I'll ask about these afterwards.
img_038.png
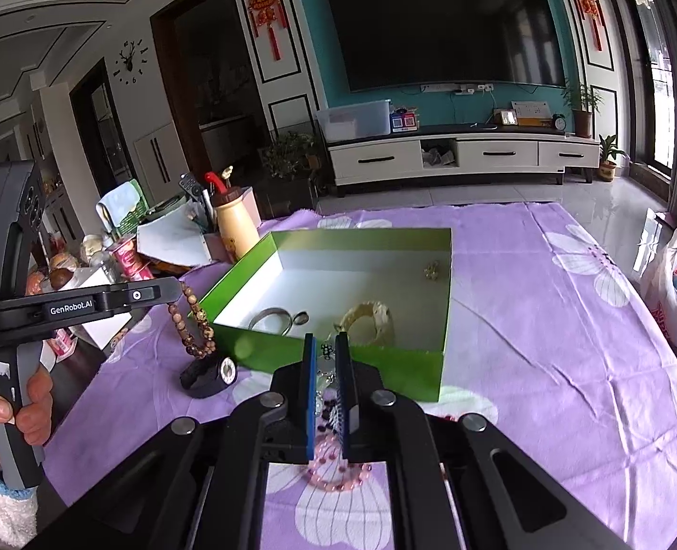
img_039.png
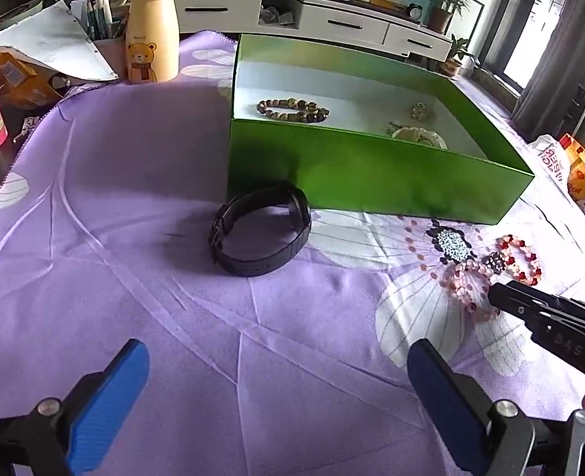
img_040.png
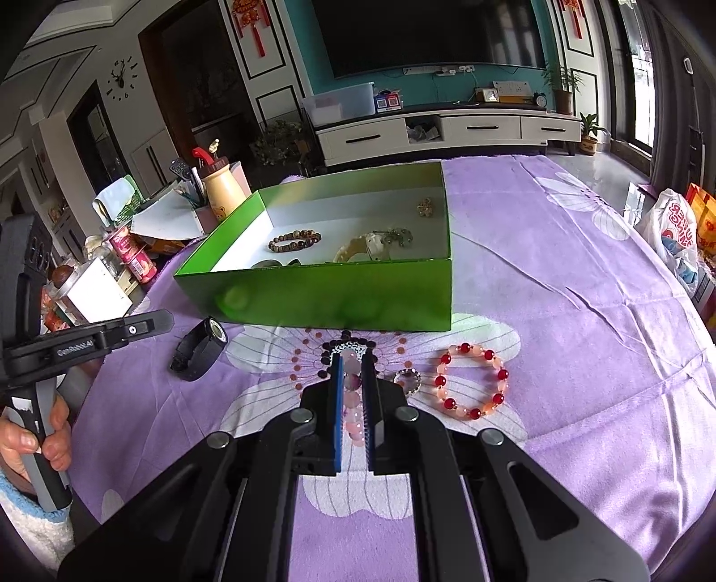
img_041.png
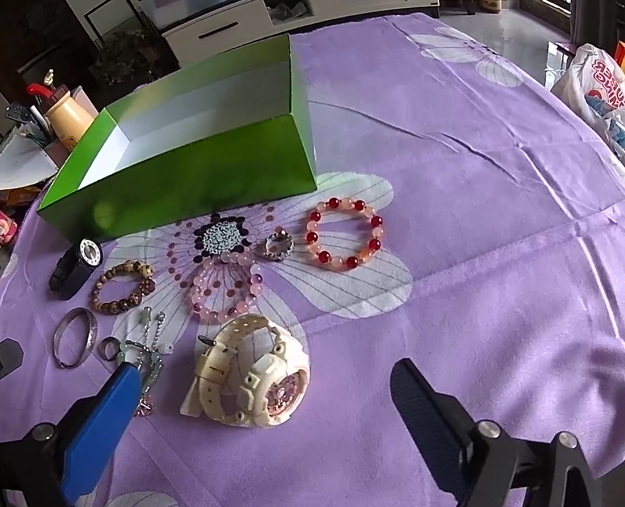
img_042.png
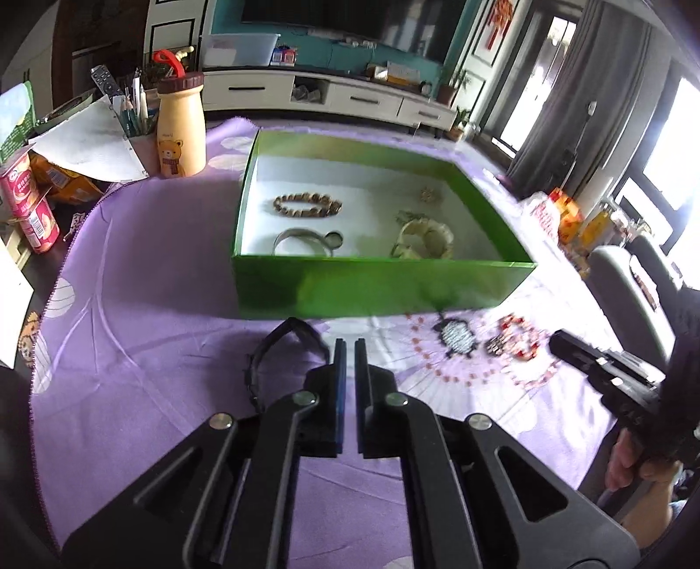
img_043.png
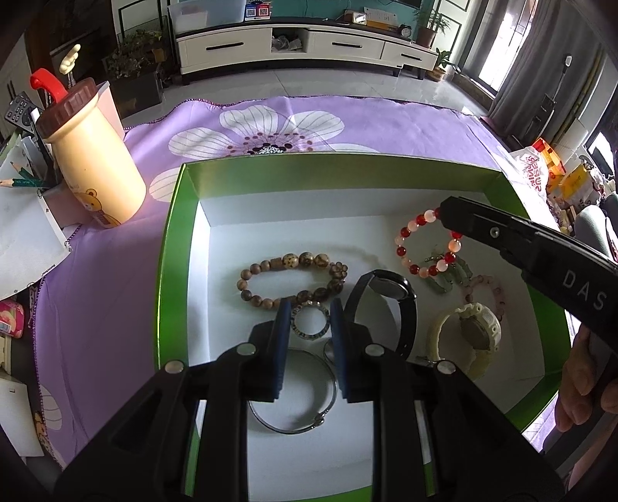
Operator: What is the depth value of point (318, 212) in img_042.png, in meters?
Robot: 0.29 metres.
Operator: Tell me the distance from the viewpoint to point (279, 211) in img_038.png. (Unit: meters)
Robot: 1.94 metres.
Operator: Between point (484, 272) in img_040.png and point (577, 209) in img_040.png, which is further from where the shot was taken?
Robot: Point (577, 209) in img_040.png.
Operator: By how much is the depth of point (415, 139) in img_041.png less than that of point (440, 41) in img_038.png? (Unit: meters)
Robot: 1.17 metres.
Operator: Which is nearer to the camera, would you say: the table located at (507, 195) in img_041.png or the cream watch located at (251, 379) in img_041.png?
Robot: The cream watch.
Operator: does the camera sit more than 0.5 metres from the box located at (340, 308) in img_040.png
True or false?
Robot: False.
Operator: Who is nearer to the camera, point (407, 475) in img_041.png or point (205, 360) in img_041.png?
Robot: Point (407, 475) in img_041.png.
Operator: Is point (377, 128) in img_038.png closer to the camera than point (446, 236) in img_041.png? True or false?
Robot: False.
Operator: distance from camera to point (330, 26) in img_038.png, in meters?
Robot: 1.54 metres.
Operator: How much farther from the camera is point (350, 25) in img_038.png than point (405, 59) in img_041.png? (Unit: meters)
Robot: 1.12 metres.
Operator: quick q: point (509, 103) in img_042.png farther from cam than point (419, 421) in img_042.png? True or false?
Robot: True.
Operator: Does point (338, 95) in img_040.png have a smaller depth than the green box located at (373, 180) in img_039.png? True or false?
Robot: False.
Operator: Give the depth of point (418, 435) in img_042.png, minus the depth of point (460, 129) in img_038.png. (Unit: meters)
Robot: -1.56 metres.
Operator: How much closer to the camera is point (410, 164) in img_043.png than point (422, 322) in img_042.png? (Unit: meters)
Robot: 0.09 metres.
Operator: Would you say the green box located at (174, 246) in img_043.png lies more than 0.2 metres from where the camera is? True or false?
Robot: False.
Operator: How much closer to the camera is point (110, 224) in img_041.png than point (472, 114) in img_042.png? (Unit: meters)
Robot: 1.99 metres.
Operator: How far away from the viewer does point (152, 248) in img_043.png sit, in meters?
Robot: 0.17 metres.
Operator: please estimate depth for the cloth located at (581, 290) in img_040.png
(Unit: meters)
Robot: 0.20 metres.
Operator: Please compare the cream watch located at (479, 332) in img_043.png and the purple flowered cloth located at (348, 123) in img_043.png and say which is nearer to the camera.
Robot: The cream watch.
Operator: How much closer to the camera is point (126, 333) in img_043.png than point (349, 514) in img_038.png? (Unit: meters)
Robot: 0.04 metres.
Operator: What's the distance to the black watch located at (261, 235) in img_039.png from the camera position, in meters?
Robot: 0.22 metres.
